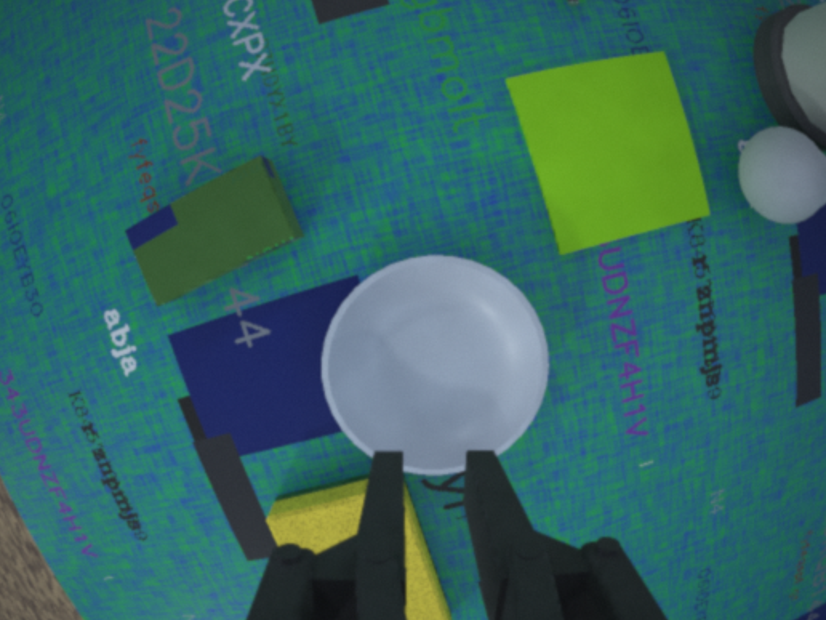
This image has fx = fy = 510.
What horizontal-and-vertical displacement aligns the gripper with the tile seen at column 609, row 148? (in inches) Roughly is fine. right: 4 in and up: 4 in
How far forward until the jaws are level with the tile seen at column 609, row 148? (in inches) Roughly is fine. 5 in
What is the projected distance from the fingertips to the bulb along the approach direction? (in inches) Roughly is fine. 3 in
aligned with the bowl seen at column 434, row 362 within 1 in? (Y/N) Y
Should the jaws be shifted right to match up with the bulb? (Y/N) Y
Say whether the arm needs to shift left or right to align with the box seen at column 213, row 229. left
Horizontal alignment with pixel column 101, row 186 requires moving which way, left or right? left
